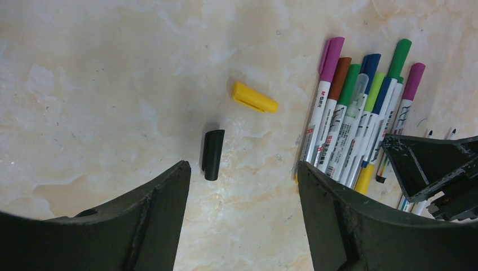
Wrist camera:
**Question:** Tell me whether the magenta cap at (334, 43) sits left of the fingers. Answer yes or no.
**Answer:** no

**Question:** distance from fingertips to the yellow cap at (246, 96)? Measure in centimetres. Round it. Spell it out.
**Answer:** seven centimetres

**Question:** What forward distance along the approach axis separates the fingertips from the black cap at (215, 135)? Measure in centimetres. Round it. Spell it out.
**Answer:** four centimetres

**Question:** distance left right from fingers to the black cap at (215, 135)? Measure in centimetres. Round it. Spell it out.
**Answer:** left: two centimetres

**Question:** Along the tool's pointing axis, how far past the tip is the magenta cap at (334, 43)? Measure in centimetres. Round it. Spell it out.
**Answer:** twelve centimetres

